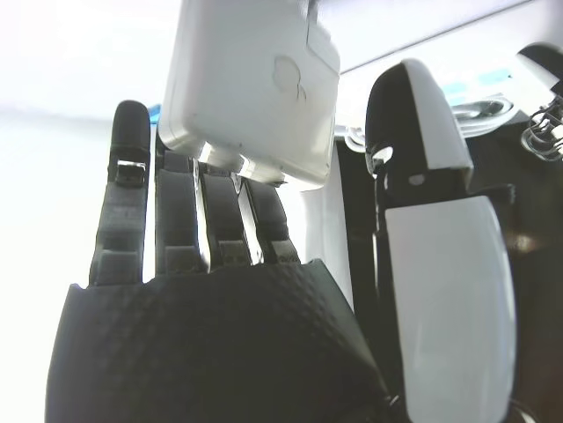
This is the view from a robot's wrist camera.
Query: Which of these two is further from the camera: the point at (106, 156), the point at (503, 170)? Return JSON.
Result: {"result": "point at (503, 170)"}
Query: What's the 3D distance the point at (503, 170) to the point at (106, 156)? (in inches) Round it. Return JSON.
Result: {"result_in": 27}
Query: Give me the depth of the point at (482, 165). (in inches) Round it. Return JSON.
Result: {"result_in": 22}
